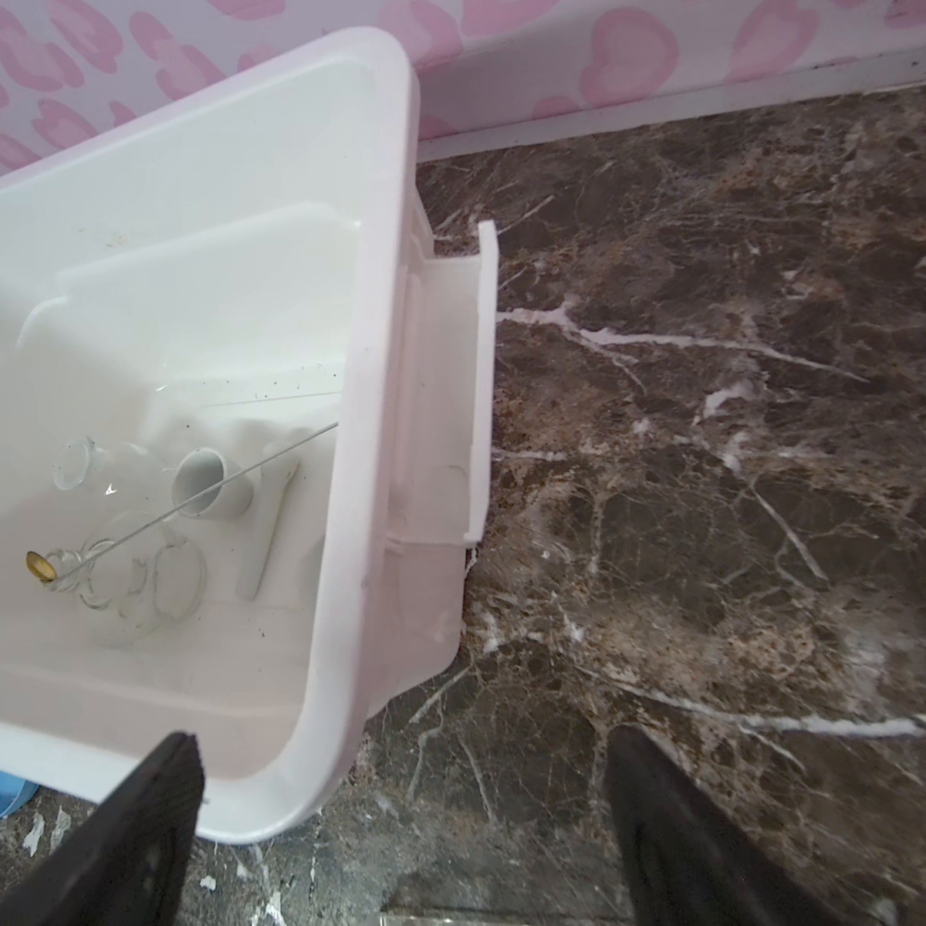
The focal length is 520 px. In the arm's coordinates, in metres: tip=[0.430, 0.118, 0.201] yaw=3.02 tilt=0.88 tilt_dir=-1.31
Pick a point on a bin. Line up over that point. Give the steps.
Bin: at (360, 402)
Spot straight below the gripper: (548, 692)
Error right in the image ≈ -0.016 m
Error up in the image ≈ 0.077 m
Image right, in the arm's axes = (cos(yaw), sin(yaw)) = (cos(3.02), sin(3.02)) = (-0.993, 0.121)
Image up, in the arm's axes = (-sin(yaw), cos(yaw)) = (-0.121, -0.993)
Move = error right · image right + error up · image up = -0.016 · (-0.993, 0.121) + 0.077 · (-0.121, -0.993) = (0.007, -0.078) m
Goal = tip + move = (0.430, 0.118) + (0.007, -0.078) = (0.437, 0.040) m
Length of the move = √(0.007² + (-0.078)²) = 0.078 m
Lined up to begin with (within 0.02 m)? 0.078 ≥ 0.02, so no
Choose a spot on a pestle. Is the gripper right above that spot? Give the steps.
Pestle: at (268, 529)
Spot straight below the gripper: (548, 692)
Error right in the image ≈ -0.170 m
Error up in the image ≈ 0.089 m
Image right, in the arm's axes = (cos(yaw), sin(yaw)) = (cos(3.02), sin(3.02)) = (-0.993, 0.121)
Image up, in the arm's axes = (-sin(yaw), cos(yaw)) = (-0.121, -0.993)
Move = error right · image right + error up · image up = -0.170 · (-0.993, 0.121) + 0.089 · (-0.121, -0.993) = (0.158, -0.109) m
Goal = tip + move = (0.430, 0.118) + (0.158, -0.109) = (0.588, 0.009) m
Length of the move = √(0.158² + (-0.109)²) = 0.192 m
Lined up (within 0.02 m)? 0.192 ≥ 0.02, so no
